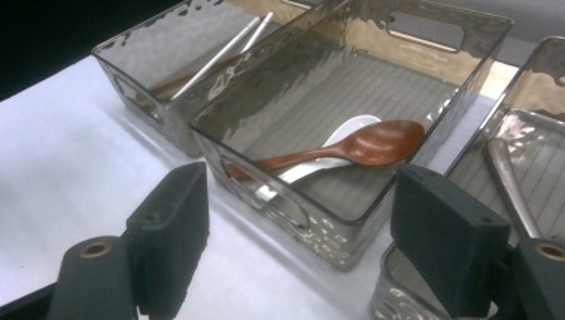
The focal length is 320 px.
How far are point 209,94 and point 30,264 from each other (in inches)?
8.42

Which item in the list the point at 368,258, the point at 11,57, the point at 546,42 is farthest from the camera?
the point at 11,57

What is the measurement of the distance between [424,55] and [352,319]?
29.2 centimetres

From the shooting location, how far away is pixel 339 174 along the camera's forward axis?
11.65 inches

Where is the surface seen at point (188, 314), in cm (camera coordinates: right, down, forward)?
(-6.8, 11.3, 23.1)

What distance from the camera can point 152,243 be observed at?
63 millimetres

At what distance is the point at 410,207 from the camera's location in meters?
0.091

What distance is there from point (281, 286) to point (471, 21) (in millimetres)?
302

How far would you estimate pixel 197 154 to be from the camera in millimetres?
327

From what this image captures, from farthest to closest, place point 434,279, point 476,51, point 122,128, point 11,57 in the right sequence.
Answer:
point 11,57, point 122,128, point 476,51, point 434,279

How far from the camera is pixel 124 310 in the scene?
48 millimetres

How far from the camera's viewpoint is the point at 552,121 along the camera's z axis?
31.1cm

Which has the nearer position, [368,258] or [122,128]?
[368,258]

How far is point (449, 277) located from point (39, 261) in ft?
1.052

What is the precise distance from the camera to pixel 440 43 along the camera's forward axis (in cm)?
35.0

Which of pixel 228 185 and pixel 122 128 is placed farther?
pixel 122 128

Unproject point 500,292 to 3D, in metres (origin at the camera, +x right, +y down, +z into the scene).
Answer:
(0.046, 0.028, 0.069)

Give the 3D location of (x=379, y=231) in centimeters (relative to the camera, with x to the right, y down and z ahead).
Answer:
(7.6, 5.6, 25.7)

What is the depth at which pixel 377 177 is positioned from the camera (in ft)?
0.951

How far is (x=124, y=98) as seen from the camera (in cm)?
36.6

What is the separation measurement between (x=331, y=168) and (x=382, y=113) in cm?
9.2

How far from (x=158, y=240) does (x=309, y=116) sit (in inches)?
11.78

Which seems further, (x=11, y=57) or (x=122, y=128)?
(x=11, y=57)
